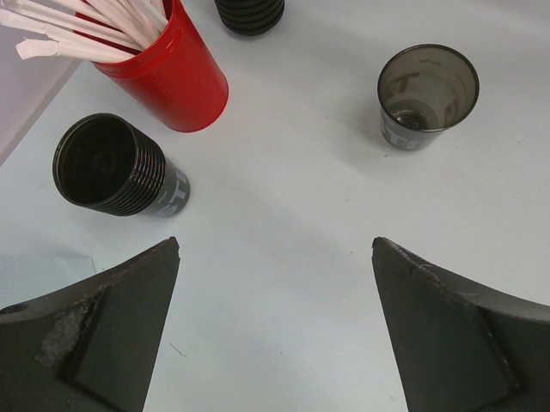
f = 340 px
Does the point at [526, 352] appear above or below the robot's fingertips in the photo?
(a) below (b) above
a
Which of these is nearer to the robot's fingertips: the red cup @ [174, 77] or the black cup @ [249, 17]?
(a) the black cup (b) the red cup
b
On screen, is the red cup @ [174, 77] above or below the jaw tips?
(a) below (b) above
b
